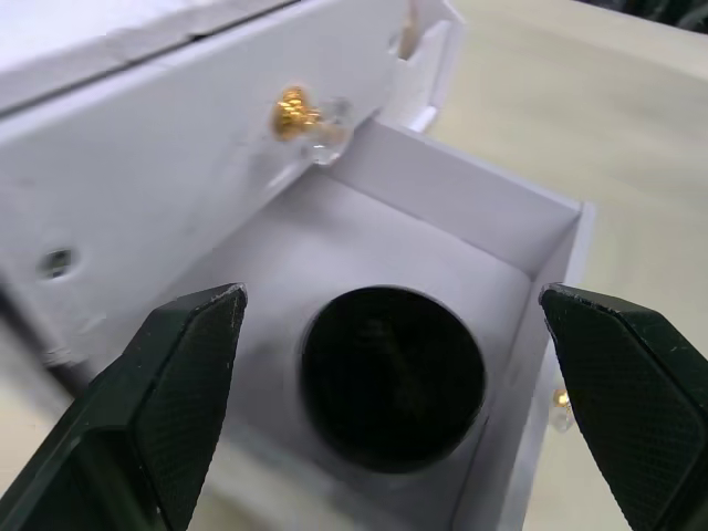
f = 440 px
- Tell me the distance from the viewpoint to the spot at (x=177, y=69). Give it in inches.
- 3.2 in
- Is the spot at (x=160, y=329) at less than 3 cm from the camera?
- nope
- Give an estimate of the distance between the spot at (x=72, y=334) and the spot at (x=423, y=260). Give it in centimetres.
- 14.6 cm
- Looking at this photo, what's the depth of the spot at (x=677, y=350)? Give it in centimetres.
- 6.3 cm
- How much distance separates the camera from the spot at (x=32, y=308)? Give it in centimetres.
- 7.7 cm
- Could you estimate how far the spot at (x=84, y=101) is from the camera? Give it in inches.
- 2.8 in
